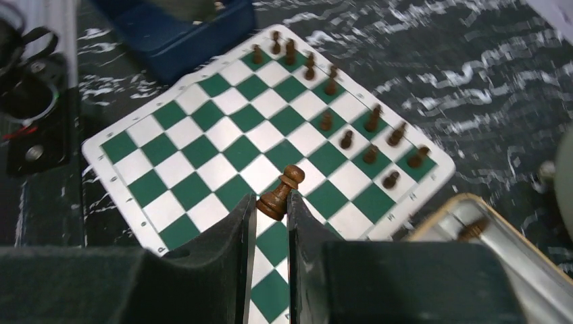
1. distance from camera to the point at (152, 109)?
About 39.2 cm
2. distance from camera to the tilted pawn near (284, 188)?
About 14.2 cm
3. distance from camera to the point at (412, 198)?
About 32.9 cm
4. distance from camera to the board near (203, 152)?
About 36.2 cm
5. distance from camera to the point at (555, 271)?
About 24.6 cm
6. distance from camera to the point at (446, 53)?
About 42.5 cm
